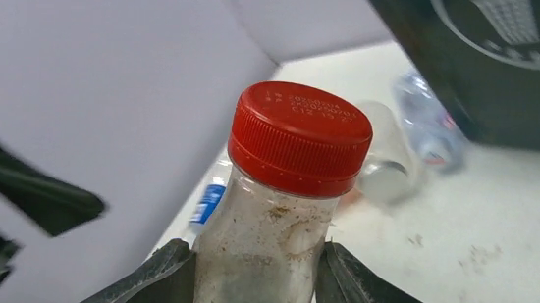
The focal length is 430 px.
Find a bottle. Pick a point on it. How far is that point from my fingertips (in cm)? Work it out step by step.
Where the fingertips would meet: at (255, 249), depth ≈ 14.9 cm
Bottle: at (299, 136), depth ≈ 10.8 cm
Forward = object depth - fingertip depth = 10.8 - 14.9 = -4.1 cm
Right of the fingertips ≈ 1.2 cm
Down from the fingertips ≈ -3.4 cm
Total distance = √(forward² + right² + down²) = √((-4.1)² + 1.2² + (-3.4)²) = 5.5 cm
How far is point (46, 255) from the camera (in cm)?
75.7
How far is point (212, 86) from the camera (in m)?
0.906
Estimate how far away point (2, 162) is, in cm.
25.7
